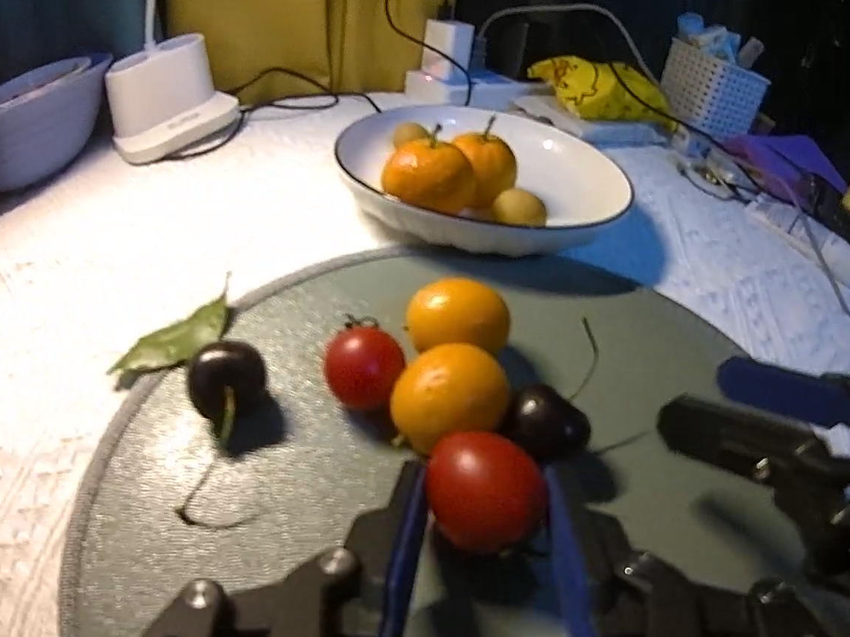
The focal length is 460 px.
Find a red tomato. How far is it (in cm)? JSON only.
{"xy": [487, 492], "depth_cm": 10.5}
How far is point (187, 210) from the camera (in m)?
0.212
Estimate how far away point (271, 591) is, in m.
0.072
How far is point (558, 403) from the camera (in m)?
0.141
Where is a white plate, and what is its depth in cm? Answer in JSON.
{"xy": [582, 190], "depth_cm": 27.0}
